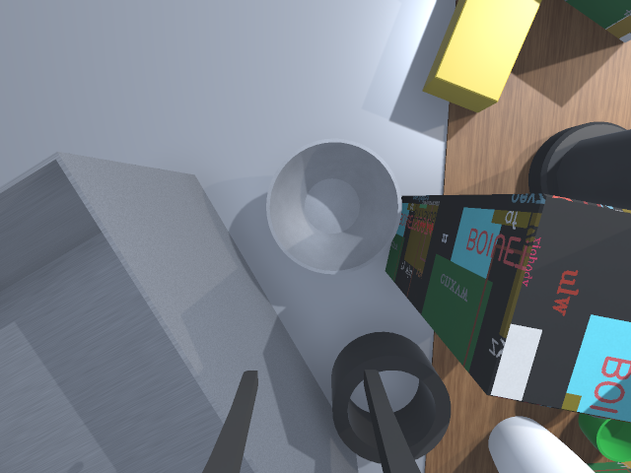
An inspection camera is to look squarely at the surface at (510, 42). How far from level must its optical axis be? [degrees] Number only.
90

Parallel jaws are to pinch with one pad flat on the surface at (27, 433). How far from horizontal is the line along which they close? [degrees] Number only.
90

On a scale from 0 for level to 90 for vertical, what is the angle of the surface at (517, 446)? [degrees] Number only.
85

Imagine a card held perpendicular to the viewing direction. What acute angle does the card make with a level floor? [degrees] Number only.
7

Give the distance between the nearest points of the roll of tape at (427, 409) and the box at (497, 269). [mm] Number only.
60

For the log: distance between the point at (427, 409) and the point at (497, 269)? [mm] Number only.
226

